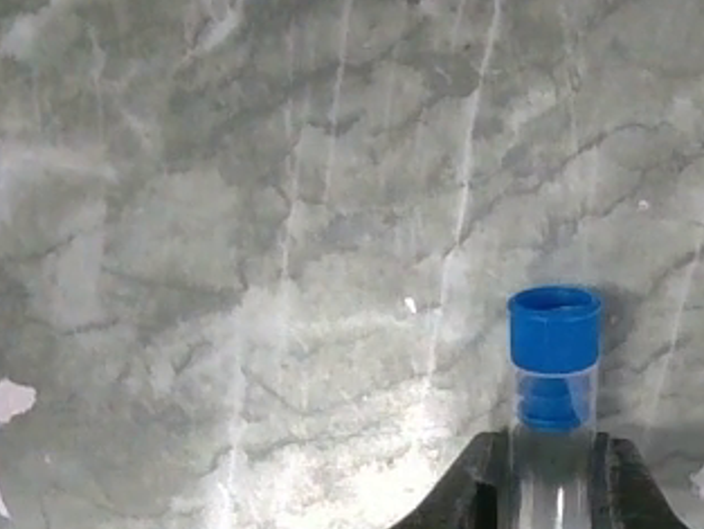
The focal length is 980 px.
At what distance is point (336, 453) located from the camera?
6.18 inches

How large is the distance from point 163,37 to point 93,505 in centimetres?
7.6

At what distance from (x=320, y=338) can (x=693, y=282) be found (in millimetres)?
56

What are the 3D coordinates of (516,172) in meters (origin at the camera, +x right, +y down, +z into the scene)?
(0.023, -0.013, 0.137)

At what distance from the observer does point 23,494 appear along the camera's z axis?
0.174 metres

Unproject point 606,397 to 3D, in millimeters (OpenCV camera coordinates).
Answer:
(38, 20, 142)

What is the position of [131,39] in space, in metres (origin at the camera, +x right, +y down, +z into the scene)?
(-0.029, -0.030, 0.147)

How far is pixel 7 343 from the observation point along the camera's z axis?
0.166 metres

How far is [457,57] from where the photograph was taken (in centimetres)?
13.5

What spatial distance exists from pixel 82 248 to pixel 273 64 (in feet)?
0.135

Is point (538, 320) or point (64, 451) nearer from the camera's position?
point (538, 320)

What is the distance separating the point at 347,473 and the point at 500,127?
0.060 metres

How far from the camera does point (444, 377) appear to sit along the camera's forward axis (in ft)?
0.487

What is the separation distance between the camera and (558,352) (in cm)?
13.4

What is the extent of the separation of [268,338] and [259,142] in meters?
0.029

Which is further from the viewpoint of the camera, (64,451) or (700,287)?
(64,451)

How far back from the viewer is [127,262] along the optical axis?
0.515 feet

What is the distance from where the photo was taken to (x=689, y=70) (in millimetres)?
127

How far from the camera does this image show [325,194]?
0.145 metres

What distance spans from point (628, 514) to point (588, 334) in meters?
0.036
